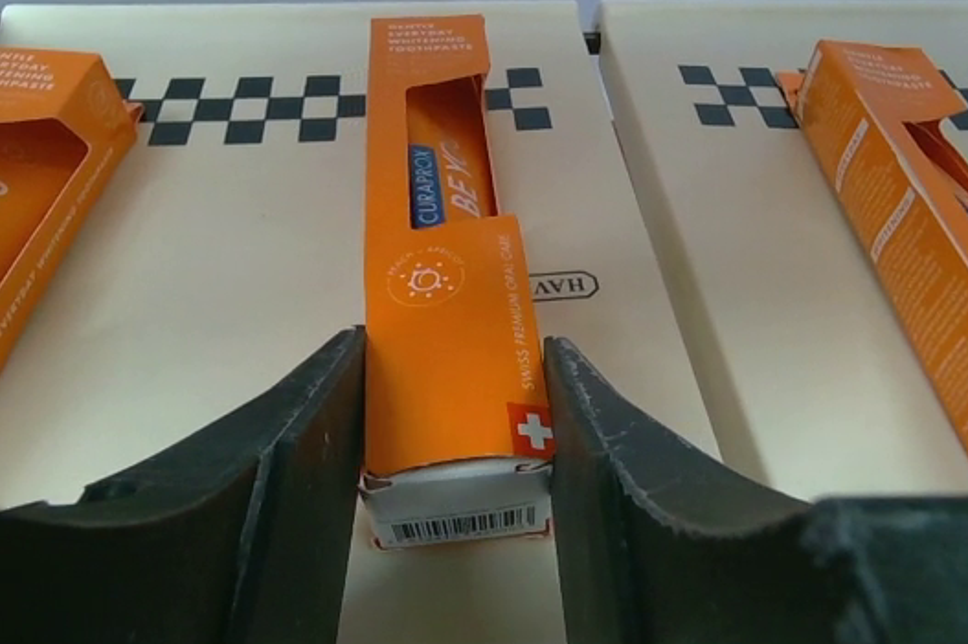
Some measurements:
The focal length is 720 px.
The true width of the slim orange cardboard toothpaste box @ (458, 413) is 34 mm.
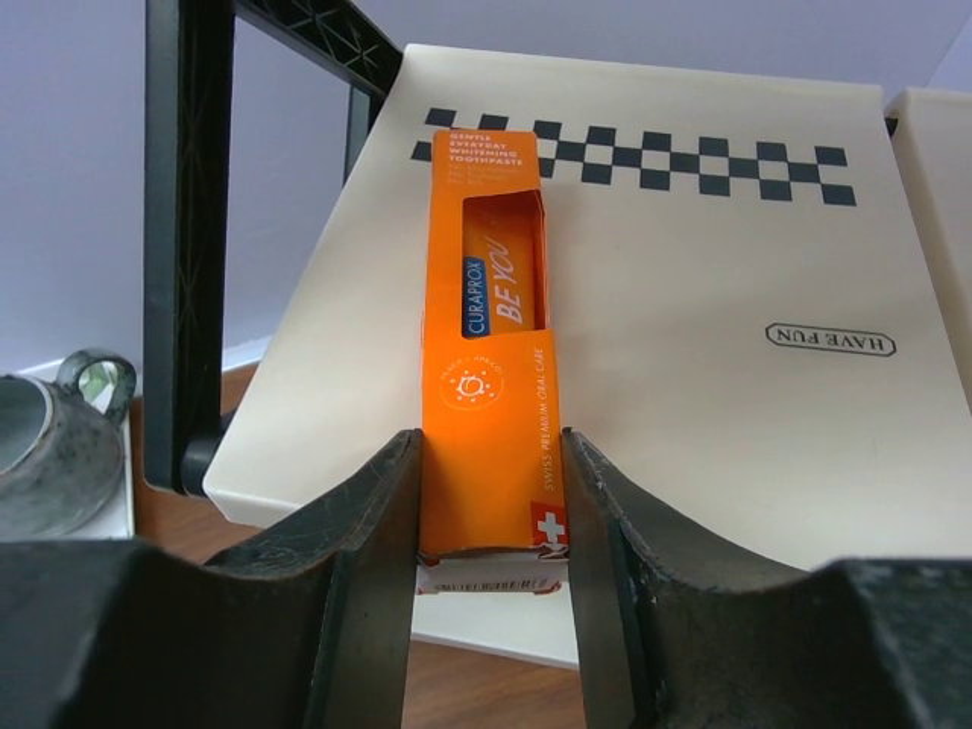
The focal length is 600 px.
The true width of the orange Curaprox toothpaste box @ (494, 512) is 34 mm.
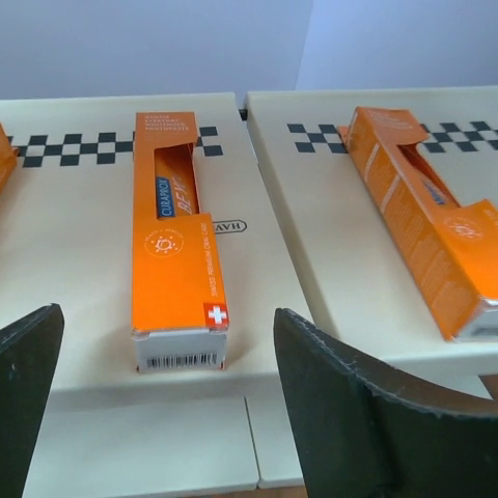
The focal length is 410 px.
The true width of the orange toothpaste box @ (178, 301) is 34 mm.
